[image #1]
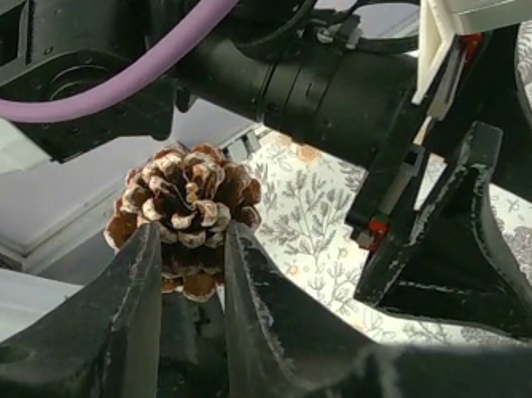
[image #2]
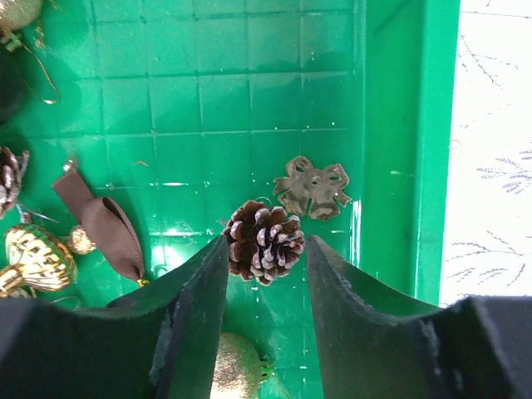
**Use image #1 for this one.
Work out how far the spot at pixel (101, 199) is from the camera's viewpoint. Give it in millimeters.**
830

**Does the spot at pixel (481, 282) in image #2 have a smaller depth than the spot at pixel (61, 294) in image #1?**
yes

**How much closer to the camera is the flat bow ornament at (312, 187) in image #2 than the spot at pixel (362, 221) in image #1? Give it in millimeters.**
127

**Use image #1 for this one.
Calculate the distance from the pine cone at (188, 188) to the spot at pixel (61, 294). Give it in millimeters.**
356

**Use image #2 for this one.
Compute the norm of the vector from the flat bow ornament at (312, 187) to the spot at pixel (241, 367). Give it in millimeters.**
95

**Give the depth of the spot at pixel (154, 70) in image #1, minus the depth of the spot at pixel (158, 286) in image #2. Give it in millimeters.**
93

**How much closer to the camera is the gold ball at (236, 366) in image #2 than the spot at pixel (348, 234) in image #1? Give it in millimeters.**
475

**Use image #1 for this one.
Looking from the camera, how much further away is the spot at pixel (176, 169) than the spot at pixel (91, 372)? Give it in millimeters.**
88

